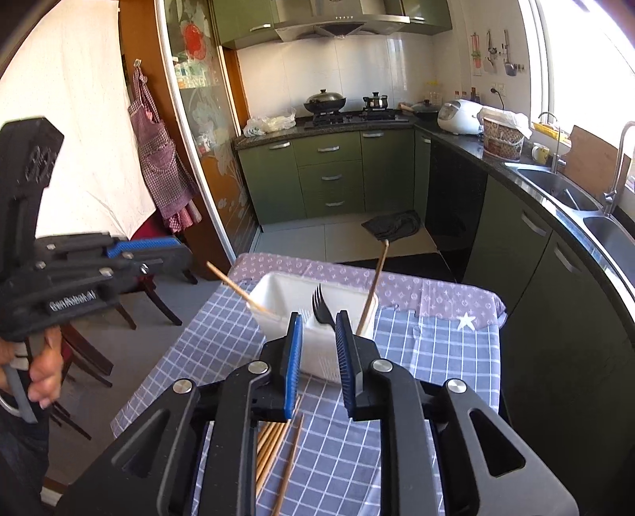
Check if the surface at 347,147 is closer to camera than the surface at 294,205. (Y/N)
Y.
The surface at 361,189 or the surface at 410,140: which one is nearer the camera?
The surface at 410,140.
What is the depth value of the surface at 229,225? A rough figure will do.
Approximately 1.5 m.
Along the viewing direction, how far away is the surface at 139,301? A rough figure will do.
Approximately 1.6 m.
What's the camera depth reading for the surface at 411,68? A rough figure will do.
Approximately 1.5 m.
